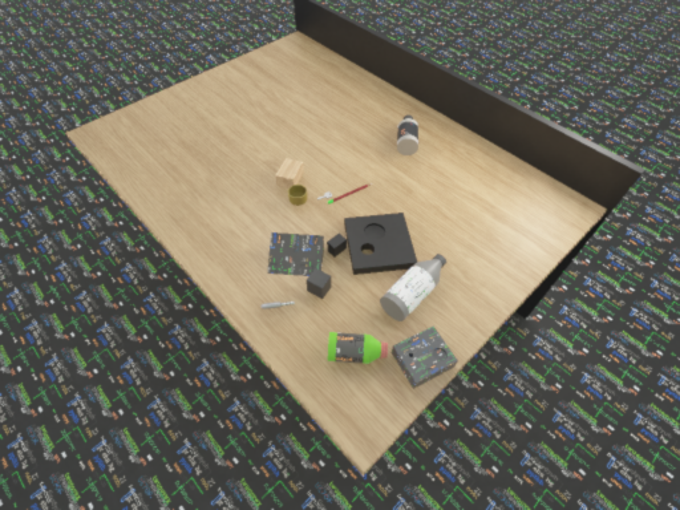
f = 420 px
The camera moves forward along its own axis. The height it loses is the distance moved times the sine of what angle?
~54 deg
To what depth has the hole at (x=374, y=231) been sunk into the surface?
~0.3 inches
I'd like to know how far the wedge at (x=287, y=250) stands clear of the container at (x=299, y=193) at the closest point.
~5.0 inches
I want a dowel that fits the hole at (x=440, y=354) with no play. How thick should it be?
~1.1 inches
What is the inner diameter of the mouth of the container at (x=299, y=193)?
~1.7 inches
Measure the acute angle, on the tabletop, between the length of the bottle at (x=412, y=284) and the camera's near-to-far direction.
~42 deg
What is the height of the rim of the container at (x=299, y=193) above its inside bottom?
~1.0 inches
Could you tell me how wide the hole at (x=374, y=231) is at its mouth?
~2.0 inches
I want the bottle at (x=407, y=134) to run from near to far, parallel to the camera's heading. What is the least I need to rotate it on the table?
~5 deg
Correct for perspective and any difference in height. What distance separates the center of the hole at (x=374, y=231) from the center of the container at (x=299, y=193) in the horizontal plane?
~9.1 inches
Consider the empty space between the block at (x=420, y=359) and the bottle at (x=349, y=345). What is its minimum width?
~0.4 inches
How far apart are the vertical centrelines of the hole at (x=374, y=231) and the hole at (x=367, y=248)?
~2.2 inches
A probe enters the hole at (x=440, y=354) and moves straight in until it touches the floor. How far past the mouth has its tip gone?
~0.3 inches
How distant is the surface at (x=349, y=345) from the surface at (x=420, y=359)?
~5.5 inches
